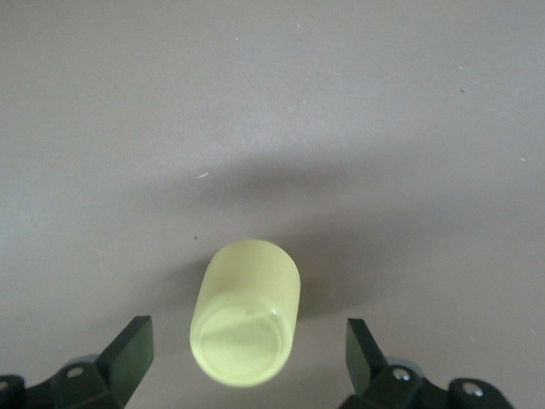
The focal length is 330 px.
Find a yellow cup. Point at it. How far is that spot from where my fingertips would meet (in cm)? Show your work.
Where the fingertips would meet: pixel (252, 325), depth ≈ 16.4 cm
Yellow cup: pixel (245, 313), depth ≈ 17.1 cm
Forward = object depth - fingertip depth = 17.1 - 16.4 = 0.7 cm
Right of the fingertips ≈ -0.4 cm
Down from the fingertips ≈ -0.4 cm
Distance = sqrt(forward^2 + right^2 + down^2) = sqrt(0.7^2 + (-0.4)^2 + (-0.4)^2) = 0.9 cm
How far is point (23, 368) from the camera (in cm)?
27.2
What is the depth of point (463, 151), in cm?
24.5
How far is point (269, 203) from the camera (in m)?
0.252
